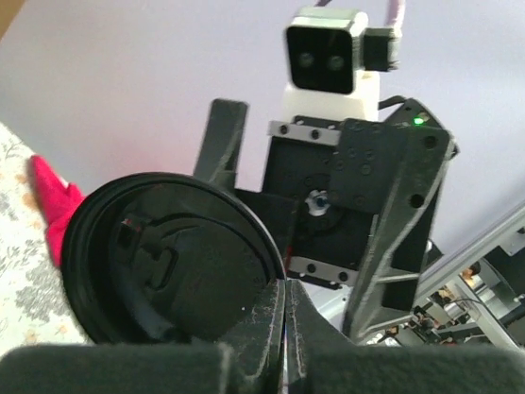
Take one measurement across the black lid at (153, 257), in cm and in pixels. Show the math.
Physical span: about 8.6 cm
Endpoints: (62, 257), (280, 257)
Span in pixels = 280 - 62 = 218 px
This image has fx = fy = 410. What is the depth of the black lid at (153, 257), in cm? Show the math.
Distance = focal length * physical span / span in pixels = 410 * 8.6 / 218 = 16.2 cm
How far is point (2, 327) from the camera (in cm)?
48.8
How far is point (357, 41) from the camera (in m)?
0.223
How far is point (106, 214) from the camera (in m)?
0.157
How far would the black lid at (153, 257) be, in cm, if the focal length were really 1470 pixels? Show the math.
Distance = focal length * physical span / span in pixels = 1470 * 8.6 / 218 = 58.0 cm
